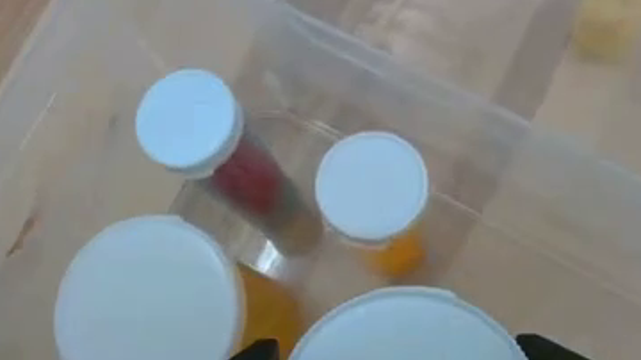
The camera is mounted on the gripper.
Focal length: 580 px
Guess how far the round white cap at pixel <374, 188> is from the lens. Roughly is fine. Tell me briefly.
=> 13 centimeters or so.
